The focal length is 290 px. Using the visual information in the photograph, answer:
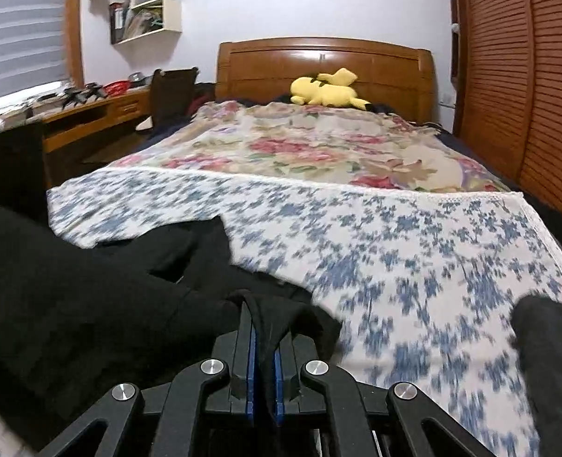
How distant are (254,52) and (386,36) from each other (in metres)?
0.98

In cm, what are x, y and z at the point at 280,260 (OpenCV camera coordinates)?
(-0.1, 4.4, 42.0)

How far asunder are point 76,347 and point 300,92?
2.03 metres

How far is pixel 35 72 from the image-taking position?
136.4 centimetres

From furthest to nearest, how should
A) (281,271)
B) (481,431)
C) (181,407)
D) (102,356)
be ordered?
(281,271) → (481,431) → (102,356) → (181,407)

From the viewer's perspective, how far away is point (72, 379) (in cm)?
11.2

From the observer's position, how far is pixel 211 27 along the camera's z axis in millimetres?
1994

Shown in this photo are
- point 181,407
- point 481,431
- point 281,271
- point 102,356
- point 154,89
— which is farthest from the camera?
point 154,89

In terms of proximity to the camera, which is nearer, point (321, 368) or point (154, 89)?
point (321, 368)

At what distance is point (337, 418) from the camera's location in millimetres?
60

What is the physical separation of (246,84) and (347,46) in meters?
0.80

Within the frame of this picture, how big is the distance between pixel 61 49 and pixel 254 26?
4.933 feet

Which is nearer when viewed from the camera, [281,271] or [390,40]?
[281,271]

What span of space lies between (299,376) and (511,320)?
13.52 inches

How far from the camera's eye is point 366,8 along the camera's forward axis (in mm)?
1647

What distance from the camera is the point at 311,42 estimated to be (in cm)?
186.1

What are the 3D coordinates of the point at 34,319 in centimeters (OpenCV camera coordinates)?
(-13.7, 4.9, 12.1)

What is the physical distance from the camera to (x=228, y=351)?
8.7 centimetres

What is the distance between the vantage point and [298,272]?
1.300ft

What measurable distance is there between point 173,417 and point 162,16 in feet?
8.87

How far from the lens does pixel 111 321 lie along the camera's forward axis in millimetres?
130

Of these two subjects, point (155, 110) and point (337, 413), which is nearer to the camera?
point (337, 413)

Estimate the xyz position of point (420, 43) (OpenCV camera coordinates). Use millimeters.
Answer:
(975, -1274, 1636)
